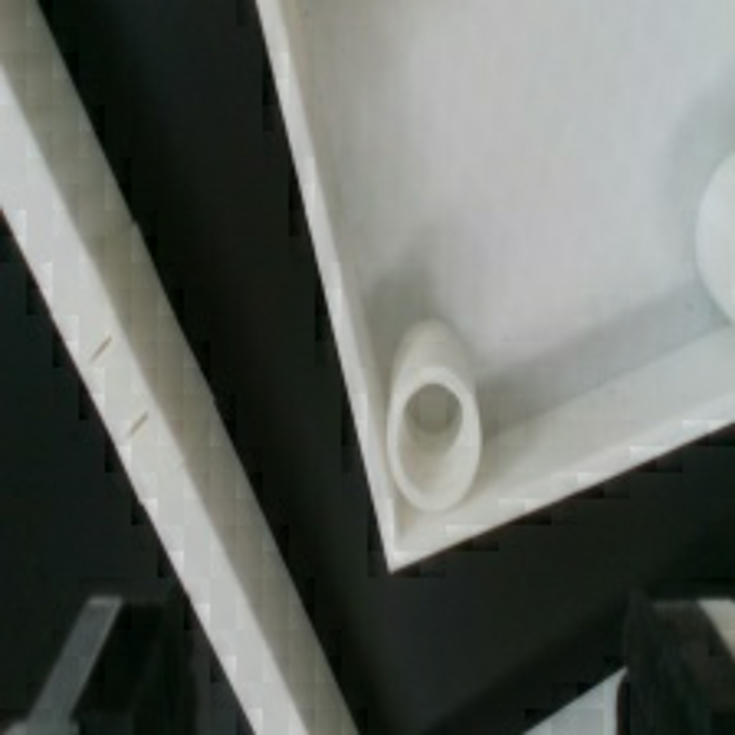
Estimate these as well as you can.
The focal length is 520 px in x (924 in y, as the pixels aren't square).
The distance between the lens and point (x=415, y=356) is 7.1 in.
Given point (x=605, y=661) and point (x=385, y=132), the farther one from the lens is point (x=605, y=661).
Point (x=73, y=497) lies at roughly 9.1 in from the camera.
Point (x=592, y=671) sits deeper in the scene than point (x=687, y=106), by 2.1 in.
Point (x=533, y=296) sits 7.5 in from the camera.
